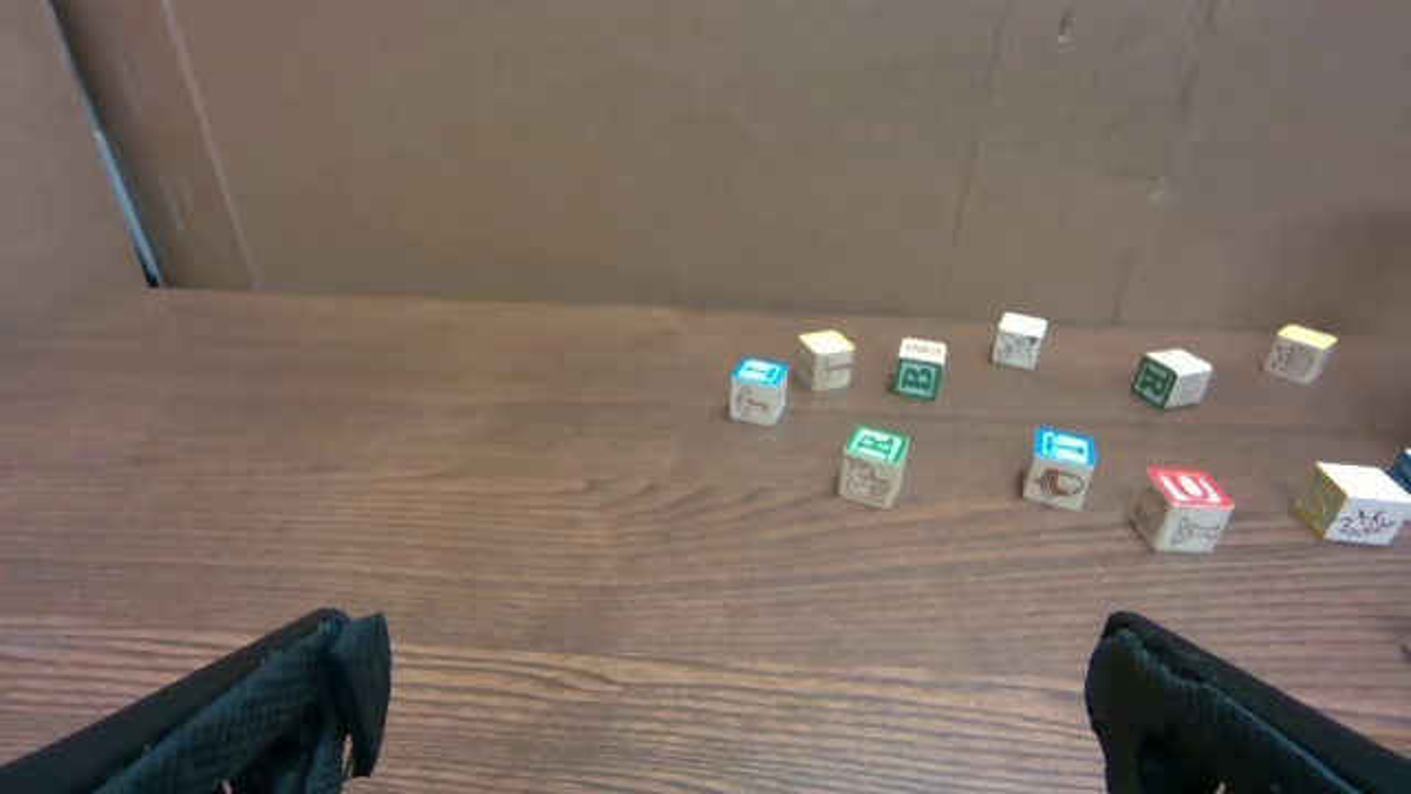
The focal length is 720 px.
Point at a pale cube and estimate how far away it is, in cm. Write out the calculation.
Location: (1182, 508)
Edges: (1179, 549), (1186, 470)
Apparent span = sqrt((1186 - 1179)^2 + (549 - 470)^2) = 79 px
Real span: about 4.0 cm
Depth = focal length * real span / apparent span = 720 * 4.0 / 79 = 36.5 cm
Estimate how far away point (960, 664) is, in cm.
29.8
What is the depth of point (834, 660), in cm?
29.9
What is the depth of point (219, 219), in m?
0.674
